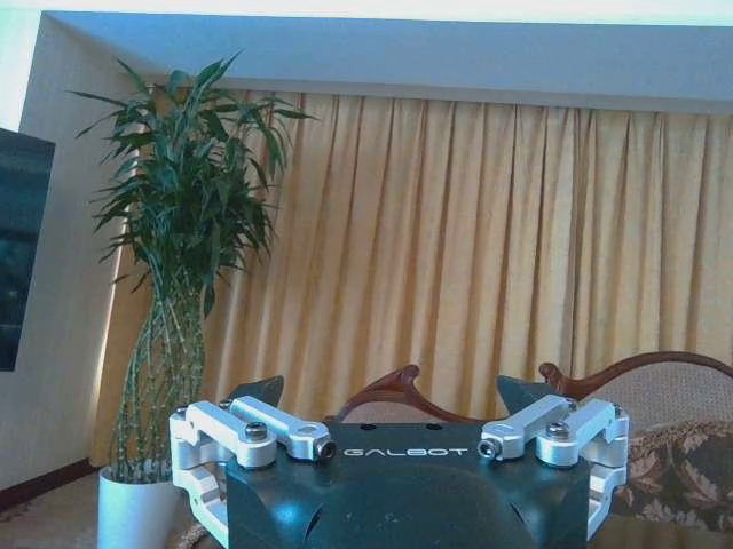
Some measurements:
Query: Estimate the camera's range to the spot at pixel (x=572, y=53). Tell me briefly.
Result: Depth: 6.2 ft.
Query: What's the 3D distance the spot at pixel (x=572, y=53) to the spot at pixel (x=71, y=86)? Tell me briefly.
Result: About 7.7 ft, straight-line.
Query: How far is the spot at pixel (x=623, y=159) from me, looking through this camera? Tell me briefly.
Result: I'd say 7.9 ft.
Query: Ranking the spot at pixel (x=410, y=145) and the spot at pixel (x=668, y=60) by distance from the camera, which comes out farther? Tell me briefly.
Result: The spot at pixel (x=410, y=145) sits farther back.
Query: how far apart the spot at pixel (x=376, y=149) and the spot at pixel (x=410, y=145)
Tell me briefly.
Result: I'd say 0.6 ft.
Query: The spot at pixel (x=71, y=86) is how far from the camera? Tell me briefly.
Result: The spot at pixel (x=71, y=86) sits about 7.2 ft away.
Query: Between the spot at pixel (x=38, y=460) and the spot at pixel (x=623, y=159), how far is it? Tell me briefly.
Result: approx 11.2 ft
